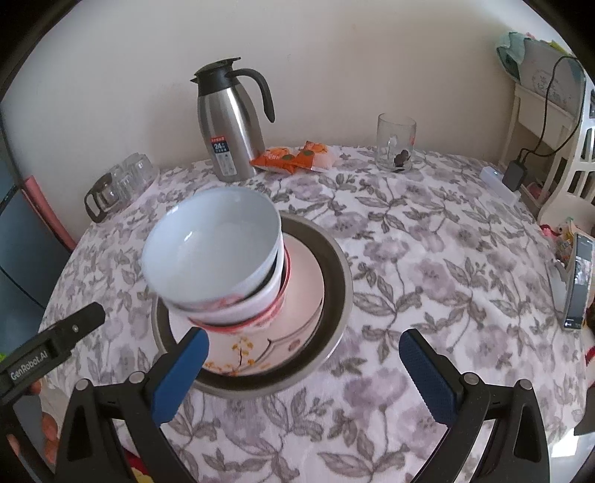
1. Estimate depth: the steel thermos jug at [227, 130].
0.379 m.
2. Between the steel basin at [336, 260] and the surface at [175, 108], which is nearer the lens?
The steel basin at [336, 260].
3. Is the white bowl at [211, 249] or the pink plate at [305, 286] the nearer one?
The white bowl.
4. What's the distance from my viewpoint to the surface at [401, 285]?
0.276 m.
